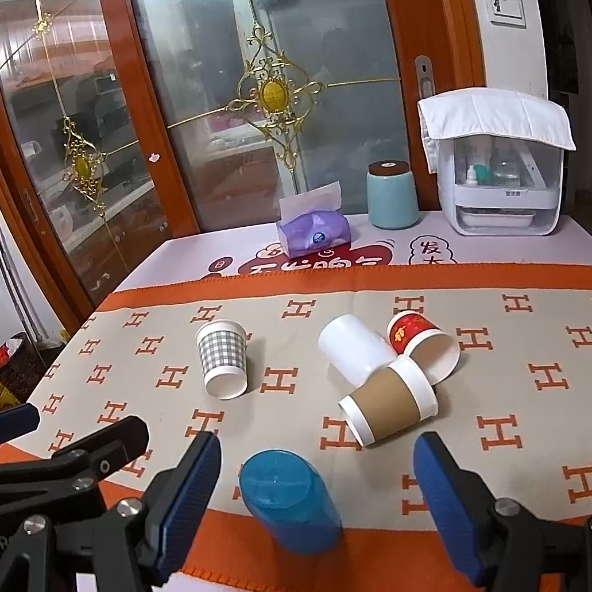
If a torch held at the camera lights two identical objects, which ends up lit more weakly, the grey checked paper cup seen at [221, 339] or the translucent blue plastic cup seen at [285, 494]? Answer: the grey checked paper cup
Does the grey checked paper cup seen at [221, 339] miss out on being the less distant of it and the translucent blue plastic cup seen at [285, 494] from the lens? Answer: yes
